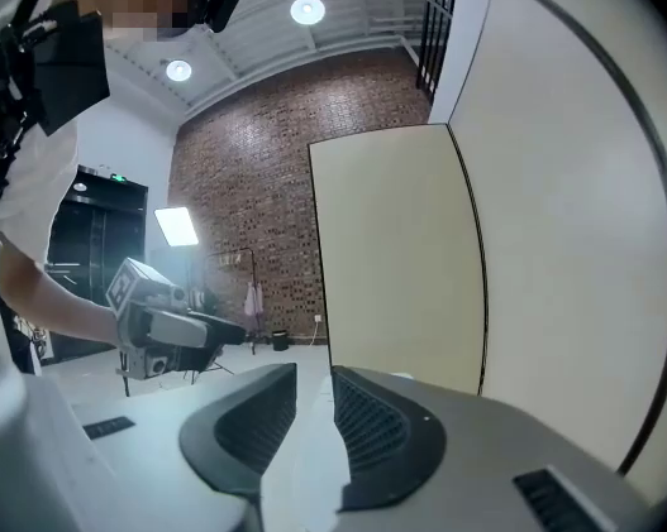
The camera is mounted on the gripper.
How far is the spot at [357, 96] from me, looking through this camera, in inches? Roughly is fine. Roughly 102 in from the viewpoint.
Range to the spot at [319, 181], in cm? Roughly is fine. The spot at [319, 181] sits about 107 cm away.
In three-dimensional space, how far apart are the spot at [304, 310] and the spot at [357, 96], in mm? Looks like 3519 mm.
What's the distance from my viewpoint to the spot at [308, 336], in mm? That's 2595 mm.
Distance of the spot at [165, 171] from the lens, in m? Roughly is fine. Roughly 3.14 m from the viewpoint.
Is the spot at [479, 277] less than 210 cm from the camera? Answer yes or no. yes
